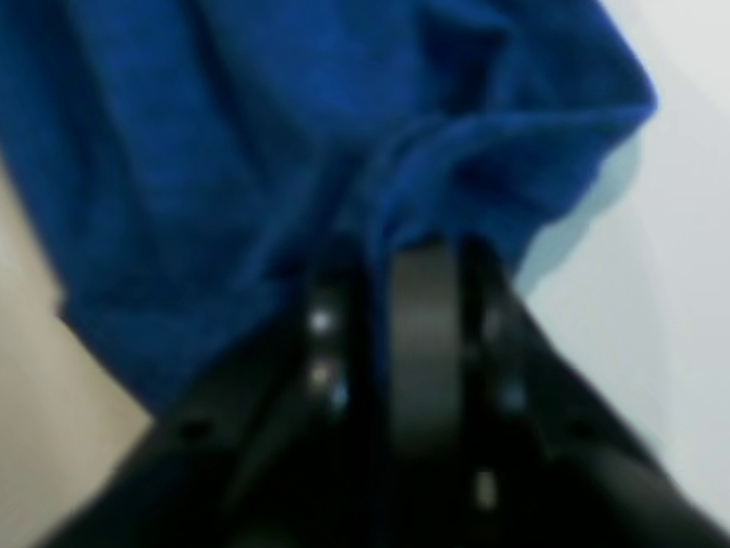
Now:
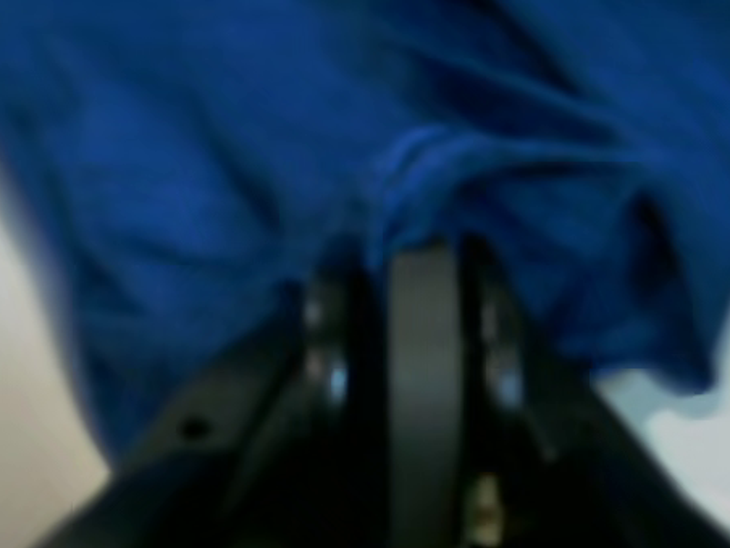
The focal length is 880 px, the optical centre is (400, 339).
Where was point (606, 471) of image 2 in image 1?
on the gripper
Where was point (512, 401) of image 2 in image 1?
on the gripper
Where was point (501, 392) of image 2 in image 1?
on the gripper
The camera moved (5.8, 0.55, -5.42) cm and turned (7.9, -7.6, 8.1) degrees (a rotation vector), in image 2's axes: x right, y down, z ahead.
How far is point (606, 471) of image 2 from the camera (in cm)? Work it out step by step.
Match in image 1: it moves with the camera, so can't triangulate
Depth by eye: about 7.8 cm
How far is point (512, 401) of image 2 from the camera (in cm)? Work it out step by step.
Match in image 1: it moves with the camera, so can't triangulate
Depth by eye: about 8.8 cm
